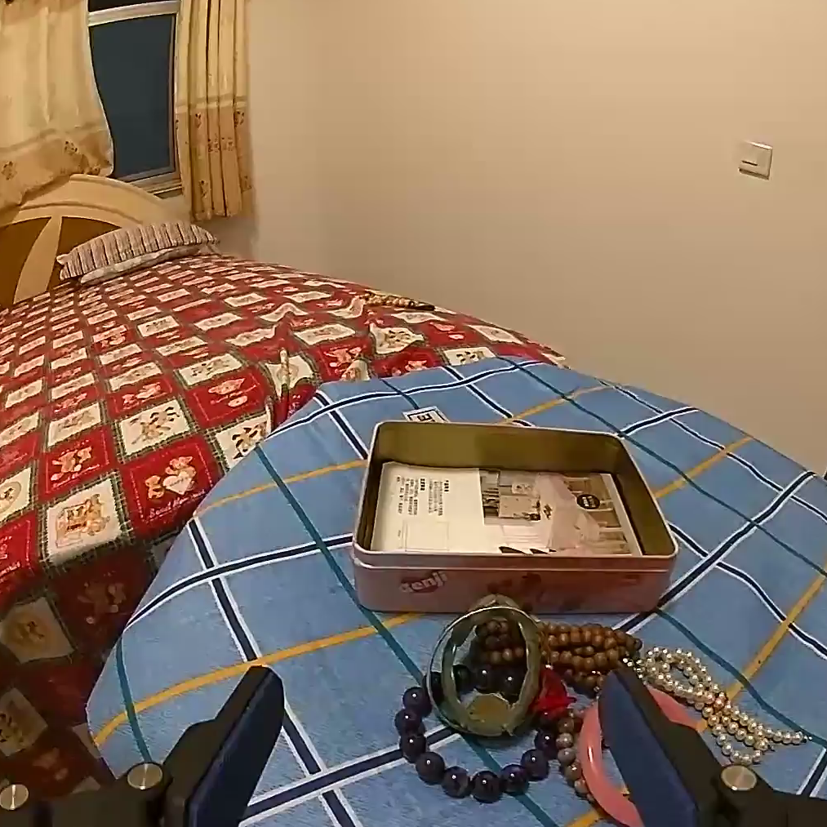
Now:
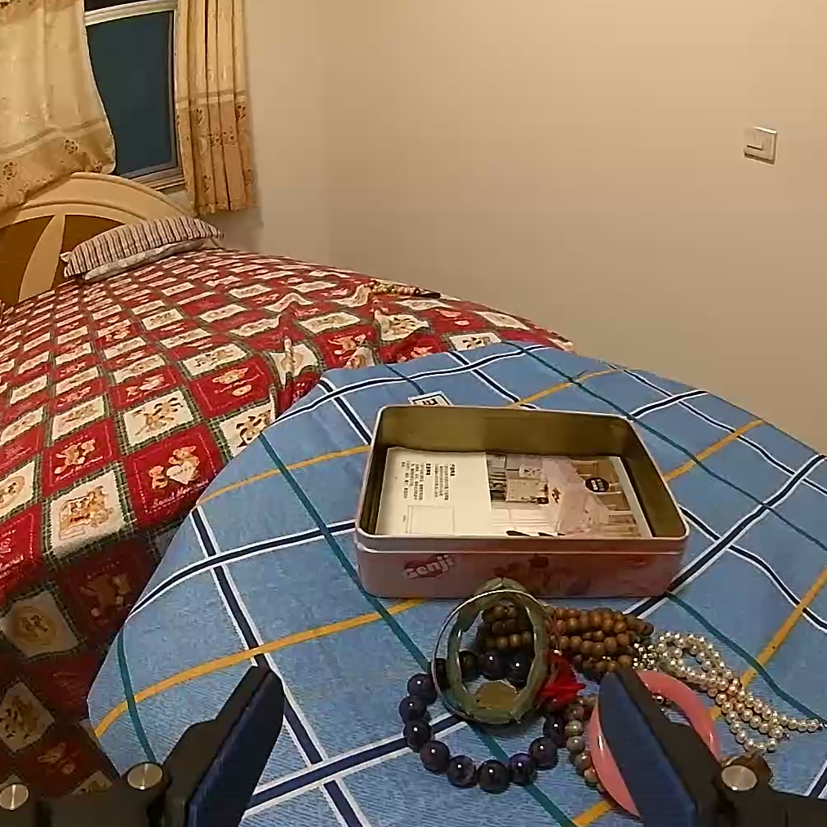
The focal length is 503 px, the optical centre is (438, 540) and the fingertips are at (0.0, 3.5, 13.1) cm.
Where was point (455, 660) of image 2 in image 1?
[449, 673]
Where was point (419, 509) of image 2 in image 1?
[413, 524]
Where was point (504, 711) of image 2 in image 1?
[498, 723]
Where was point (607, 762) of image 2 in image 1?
[598, 771]
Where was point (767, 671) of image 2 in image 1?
[754, 685]
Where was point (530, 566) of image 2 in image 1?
[522, 582]
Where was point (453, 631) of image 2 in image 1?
[448, 646]
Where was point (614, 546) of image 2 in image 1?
[604, 563]
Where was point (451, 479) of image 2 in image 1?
[446, 495]
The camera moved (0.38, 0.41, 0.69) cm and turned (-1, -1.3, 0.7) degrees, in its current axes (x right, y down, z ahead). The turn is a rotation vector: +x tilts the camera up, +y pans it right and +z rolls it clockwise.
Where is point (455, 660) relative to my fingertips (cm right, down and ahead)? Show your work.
In image 1: (449, 673)
Lens distortion: small
Corrected for the turn = (449, 673) rotated by (1, 1.3, -0.7) degrees = (462, 664)
Shift in x = 462 - 455 = 7 px, too small to triangulate
Depth by eye ≈ 23.7 cm
Right of the camera = (x - centre x) * depth / focal length = (455 - 438) * 23.7 / 503 = 0.8 cm
Down from the camera = (y - centre y) * depth / focal length = (660 - 540) * 23.7 / 503 = 5.7 cm
From the fingertips = (right, down, depth) - fingertips = (0.8, 5.7, 23.7) - (0.0, 3.5, 13.1) = (0.8, 2.2, 10.6) cm
Would the fingertips close on that exact spot? no
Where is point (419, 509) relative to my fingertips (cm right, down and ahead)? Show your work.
In image 1: (413, 524)
Lens distortion: small
Corrected for the turn = (413, 524) rotated by (1, 1.3, -0.7) degrees = (424, 515)
Shift in y = 515 - 509 = 6 px, too small to triangulate
Depth by eye ≈ 35.4 cm
Right of the camera = (x - centre x) * depth / focal length = (419 - 438) * 35.4 / 503 = -1.3 cm
Down from the camera = (y - centre y) * depth / focal length = (509 - 540) * 35.4 / 503 = -2.2 cm
From the fingertips = (right, down, depth) - fingertips = (-1.3, -2.2, 35.4) - (0.0, 3.5, 13.1) = (-1.3, -5.7, 22.3) cm
Would the fingertips close on that exact spot? no
